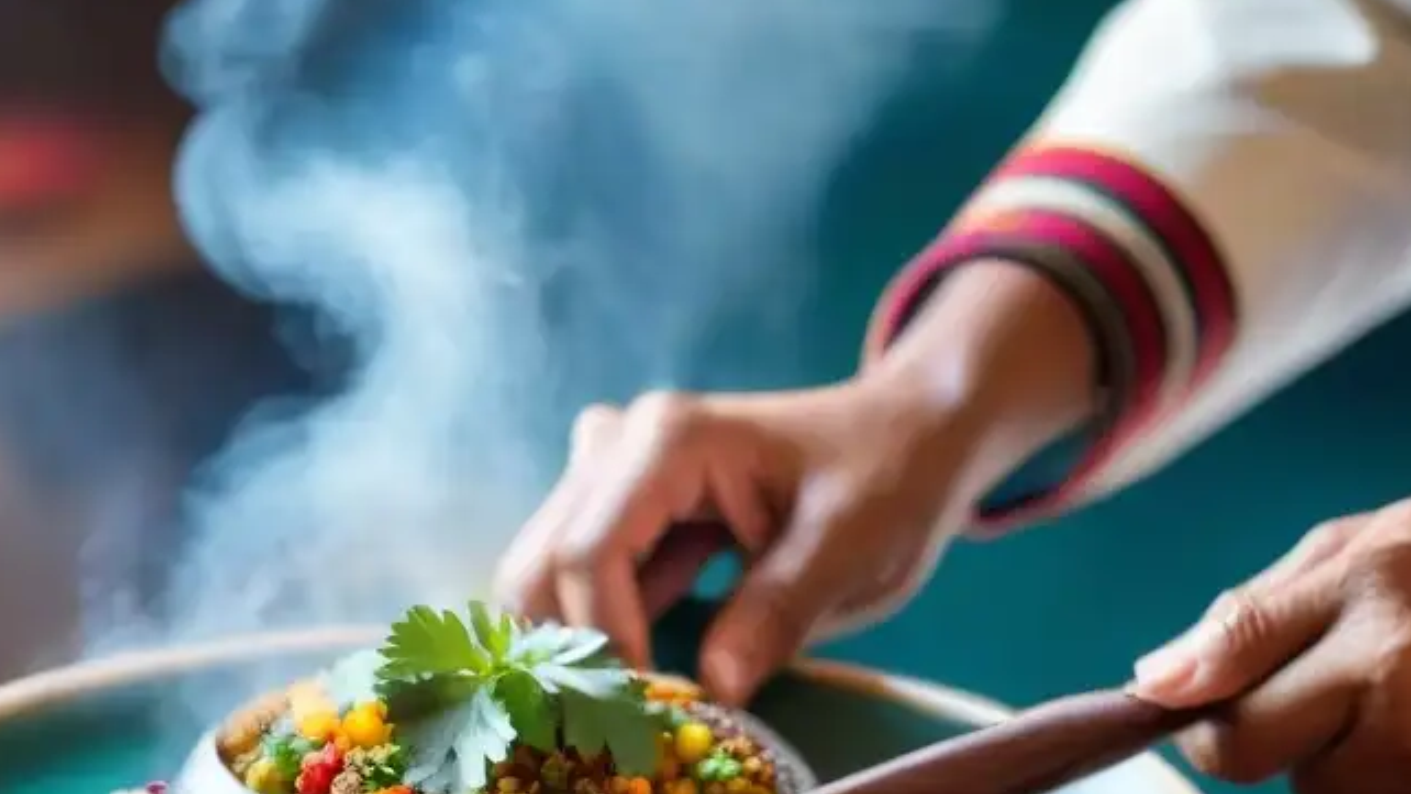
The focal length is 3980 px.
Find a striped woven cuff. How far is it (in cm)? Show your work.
Position in the image: (1104, 278)
Endpoints: (1018, 152), (1159, 418)
Size in the image = √((1159 - 1018)² + (418 - 152)²) = 301 px
True size ≈ 8.3 cm
Depth = focal length × true size / size in the image = 3980 × 8.3 / 301 = 109.7 cm
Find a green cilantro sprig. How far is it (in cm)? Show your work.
Position in the image: (506, 696)
Endpoints: (374, 682), (664, 720)
Size in the image = √((664 - 374)² + (720 - 682)²) = 292 px
True size ≈ 6.6 cm
Depth = focal length × true size / size in the image = 3980 × 6.6 / 292 = 90.0 cm
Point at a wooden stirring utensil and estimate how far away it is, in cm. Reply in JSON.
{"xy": [937, 788], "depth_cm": 88.3}
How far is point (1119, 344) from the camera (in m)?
1.11
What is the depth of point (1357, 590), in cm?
92.9
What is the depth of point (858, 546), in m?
1.06
